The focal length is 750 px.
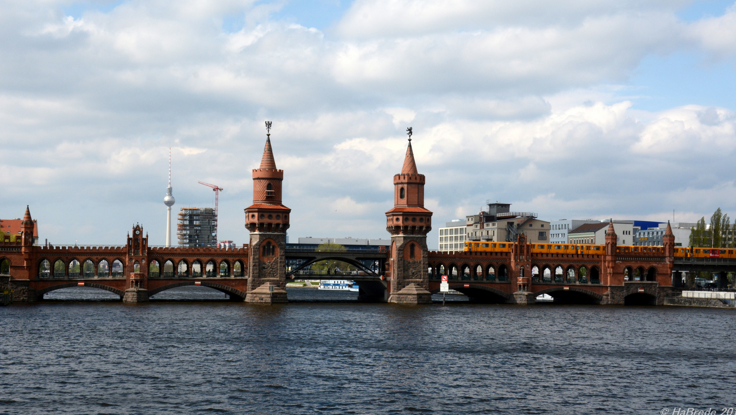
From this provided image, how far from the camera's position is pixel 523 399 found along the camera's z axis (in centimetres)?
4582

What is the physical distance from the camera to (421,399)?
45830 mm

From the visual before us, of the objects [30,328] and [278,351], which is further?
[30,328]

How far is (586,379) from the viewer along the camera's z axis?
173 ft

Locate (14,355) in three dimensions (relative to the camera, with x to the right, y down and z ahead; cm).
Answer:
(-2763, 1161, 5868)

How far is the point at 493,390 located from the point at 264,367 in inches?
681

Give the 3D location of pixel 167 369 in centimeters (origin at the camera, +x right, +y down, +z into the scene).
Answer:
(-1447, 1175, 5415)

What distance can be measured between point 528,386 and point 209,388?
21.0 meters

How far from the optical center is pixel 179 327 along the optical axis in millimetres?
79660

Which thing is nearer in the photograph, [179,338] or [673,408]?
[673,408]

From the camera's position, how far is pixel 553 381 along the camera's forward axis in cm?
5197

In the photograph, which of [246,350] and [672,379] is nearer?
[672,379]

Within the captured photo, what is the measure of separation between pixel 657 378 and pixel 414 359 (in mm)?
18220

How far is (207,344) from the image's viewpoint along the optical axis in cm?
6640

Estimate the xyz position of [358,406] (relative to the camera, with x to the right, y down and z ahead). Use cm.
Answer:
(-53, 1158, 4362)

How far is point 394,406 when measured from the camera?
43.7m

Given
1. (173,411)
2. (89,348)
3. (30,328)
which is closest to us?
(173,411)

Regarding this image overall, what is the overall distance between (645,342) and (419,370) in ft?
96.7

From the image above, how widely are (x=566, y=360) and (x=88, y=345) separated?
133ft

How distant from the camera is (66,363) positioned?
56166 millimetres

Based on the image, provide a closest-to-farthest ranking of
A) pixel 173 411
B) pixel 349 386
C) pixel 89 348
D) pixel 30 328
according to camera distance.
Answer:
pixel 173 411 → pixel 349 386 → pixel 89 348 → pixel 30 328

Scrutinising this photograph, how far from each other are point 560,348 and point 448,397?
2530 centimetres

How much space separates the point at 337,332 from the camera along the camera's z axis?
77936 mm
